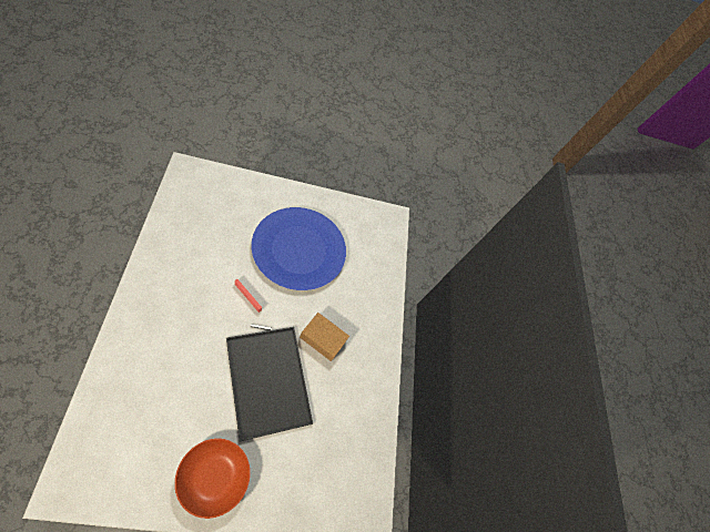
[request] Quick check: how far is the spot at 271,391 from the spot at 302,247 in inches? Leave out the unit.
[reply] 15.7
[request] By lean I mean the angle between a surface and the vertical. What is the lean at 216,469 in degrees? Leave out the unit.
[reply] 90
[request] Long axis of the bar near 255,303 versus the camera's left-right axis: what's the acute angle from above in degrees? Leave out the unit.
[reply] 46
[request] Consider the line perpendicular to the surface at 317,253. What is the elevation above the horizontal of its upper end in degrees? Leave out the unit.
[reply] 90
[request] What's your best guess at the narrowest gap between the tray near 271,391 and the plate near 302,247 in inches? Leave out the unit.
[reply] 3.8
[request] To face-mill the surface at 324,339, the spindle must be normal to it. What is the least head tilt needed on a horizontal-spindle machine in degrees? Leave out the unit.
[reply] 89
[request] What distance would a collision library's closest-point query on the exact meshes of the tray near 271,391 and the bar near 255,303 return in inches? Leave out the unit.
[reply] 2.1
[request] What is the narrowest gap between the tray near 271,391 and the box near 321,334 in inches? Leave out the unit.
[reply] 0.4
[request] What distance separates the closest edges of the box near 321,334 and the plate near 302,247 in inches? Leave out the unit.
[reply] 2.8
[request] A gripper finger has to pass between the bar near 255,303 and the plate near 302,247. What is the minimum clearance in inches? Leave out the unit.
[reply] 2.4
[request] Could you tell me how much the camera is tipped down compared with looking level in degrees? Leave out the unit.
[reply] 60
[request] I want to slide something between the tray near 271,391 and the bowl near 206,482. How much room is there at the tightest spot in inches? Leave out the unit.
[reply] 0.8
